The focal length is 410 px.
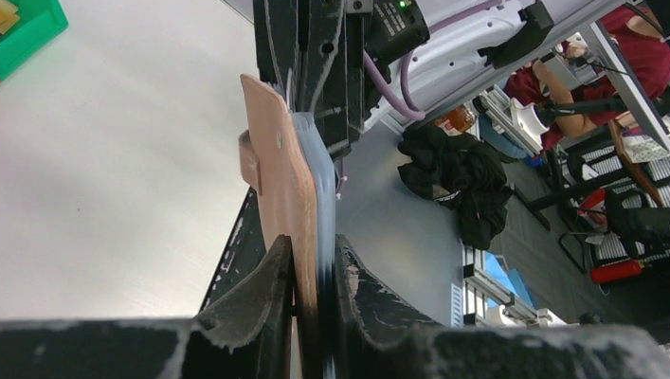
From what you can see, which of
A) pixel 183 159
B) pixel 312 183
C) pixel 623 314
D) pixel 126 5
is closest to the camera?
pixel 312 183

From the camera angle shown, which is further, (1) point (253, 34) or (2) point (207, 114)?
(1) point (253, 34)

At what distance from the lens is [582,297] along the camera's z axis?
3.65m

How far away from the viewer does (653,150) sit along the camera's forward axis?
9.575ft

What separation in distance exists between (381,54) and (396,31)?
21 mm

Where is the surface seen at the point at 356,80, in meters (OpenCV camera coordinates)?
(0.014, -0.073, 0.275)

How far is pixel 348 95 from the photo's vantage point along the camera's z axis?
0.28 m

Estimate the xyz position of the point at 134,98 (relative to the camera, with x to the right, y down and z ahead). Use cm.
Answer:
(-26.9, -12.2, 53.4)

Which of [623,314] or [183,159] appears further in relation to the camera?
[623,314]

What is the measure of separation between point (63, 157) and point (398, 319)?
49.0 cm

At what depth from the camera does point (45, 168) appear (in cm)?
42.9

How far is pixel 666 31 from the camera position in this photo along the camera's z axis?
0.81 m

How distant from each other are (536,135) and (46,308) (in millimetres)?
1519

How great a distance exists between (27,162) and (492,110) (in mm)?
1342

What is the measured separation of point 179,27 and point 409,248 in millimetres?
565

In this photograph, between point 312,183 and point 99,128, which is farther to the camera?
point 99,128

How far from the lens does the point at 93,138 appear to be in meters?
0.47

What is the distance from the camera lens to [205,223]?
531mm

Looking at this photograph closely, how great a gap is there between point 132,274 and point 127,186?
10.7cm

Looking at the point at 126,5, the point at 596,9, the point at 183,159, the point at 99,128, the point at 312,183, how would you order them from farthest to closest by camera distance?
the point at 596,9 → the point at 126,5 → the point at 183,159 → the point at 99,128 → the point at 312,183

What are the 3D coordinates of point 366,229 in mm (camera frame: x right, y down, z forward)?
(55, 72, 737)

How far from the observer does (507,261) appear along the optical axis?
2.96 meters

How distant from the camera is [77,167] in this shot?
0.45 m
